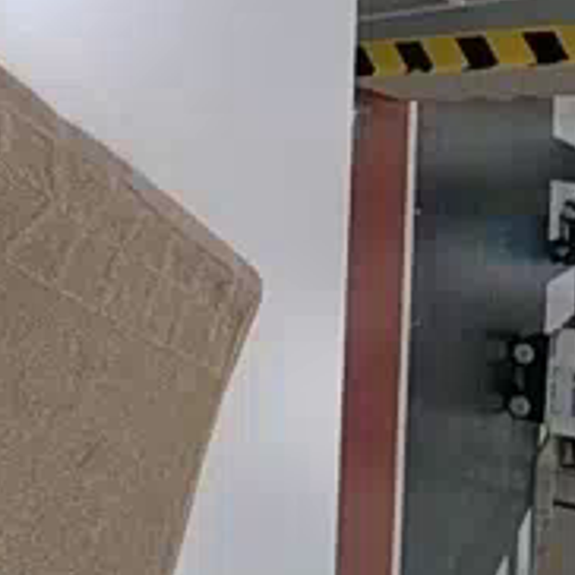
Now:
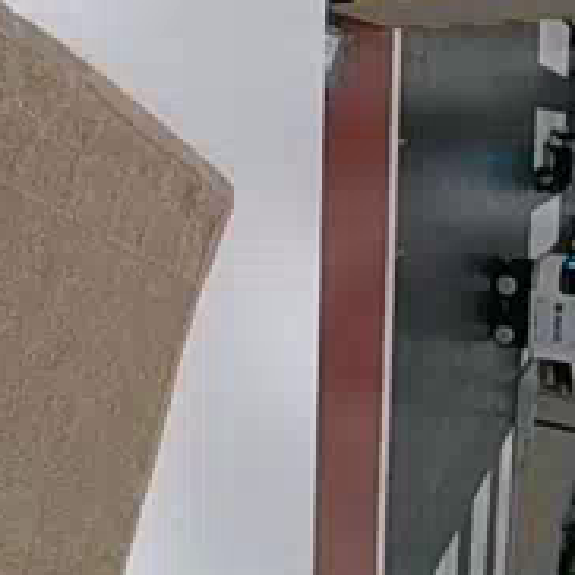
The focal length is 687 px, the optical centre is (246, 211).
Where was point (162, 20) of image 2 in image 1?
[199, 119]
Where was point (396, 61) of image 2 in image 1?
[412, 133]
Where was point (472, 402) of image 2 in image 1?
[487, 479]
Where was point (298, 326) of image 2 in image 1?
[321, 417]
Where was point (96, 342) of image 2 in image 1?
[124, 440]
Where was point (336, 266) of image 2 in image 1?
[350, 337]
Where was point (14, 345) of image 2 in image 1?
[45, 446]
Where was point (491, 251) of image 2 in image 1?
[505, 323]
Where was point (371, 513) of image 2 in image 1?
out of view
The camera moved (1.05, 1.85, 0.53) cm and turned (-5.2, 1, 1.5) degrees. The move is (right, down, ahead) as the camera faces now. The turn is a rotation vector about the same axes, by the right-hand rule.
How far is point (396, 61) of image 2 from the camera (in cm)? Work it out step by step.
In image 1: (412, 133)
Lens distortion: small
Corrected for the turn = (412, 133) rotated by (5.2, -1, -1.5) degrees = (399, 65)
Shift in y = 65 - 61 = 4 px, too small to triangulate
Depth ≈ 302.5 cm
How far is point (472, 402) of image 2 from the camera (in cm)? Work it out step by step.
In image 1: (487, 479)
Lens distortion: small
Corrected for the turn = (487, 479) rotated by (5.2, -1, -1.5) degrees = (473, 402)
Shift in x = 473 - 472 = 1 px, too small to triangulate
Depth ≈ 460.2 cm
